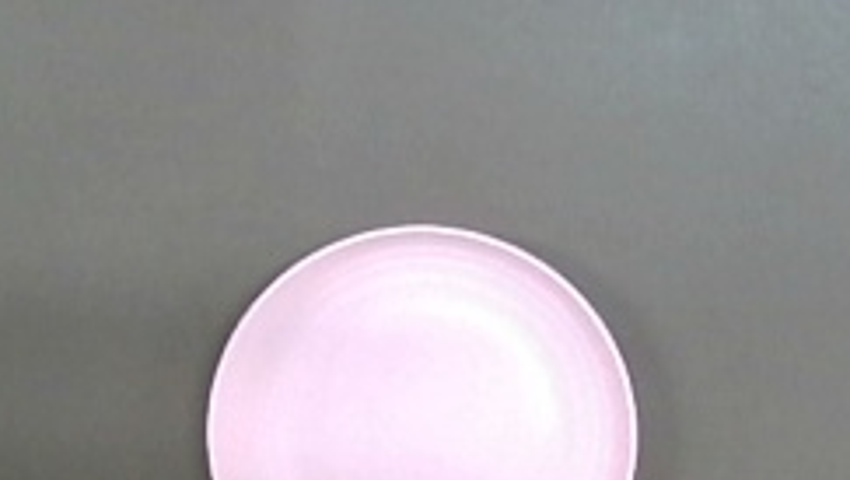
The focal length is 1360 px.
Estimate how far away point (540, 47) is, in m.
0.626
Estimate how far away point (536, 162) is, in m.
0.634
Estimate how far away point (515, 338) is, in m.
0.637
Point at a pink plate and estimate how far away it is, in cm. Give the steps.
Pixel: (421, 401)
Edge pixels: (208, 436), (634, 436)
Span in pixels = 634 - 208 = 426 px
Real span ≈ 19.7 cm
Depth = focal length · real span / span in pixels = 1360 · 19.7 / 426 = 62.9 cm
